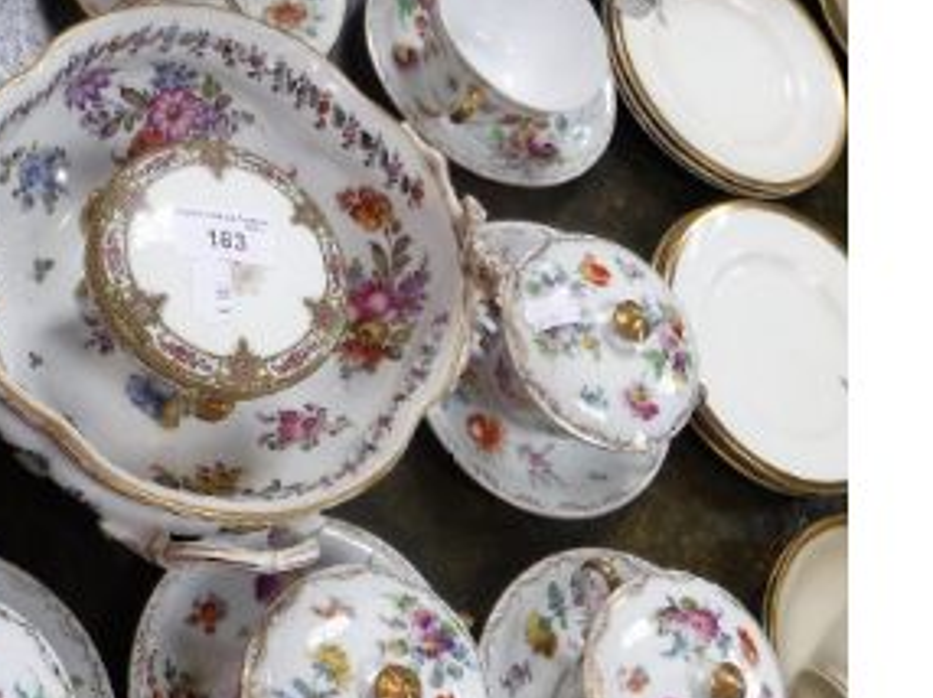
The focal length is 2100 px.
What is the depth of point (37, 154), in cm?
86.0
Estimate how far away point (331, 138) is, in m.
0.884
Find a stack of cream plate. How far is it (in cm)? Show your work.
Pixel: (768, 340)
Opposite edges: (732, 203), (804, 494)
Size in pixels = sqrt((804 - 732)^2 + (494 - 203)^2) = 300 px
Actual size: about 15.2 cm
Depth = focal length * actual size / size in pixels = 2100 * 15.2 / 300 = 106.4 cm
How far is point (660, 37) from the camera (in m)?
1.126
